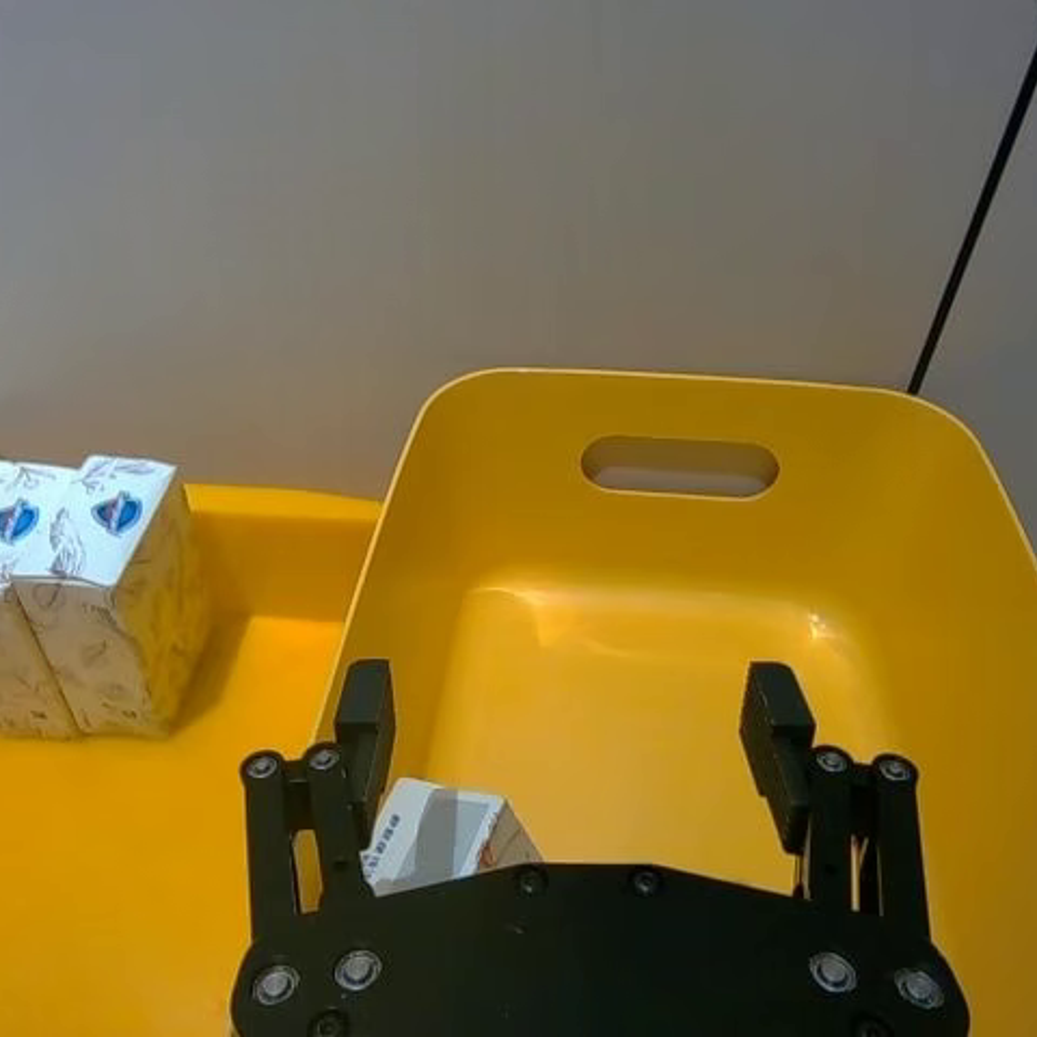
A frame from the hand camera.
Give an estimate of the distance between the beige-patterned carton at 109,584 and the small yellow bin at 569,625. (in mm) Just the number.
195
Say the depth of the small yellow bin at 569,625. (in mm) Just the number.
388
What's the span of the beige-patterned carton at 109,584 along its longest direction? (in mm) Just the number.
108
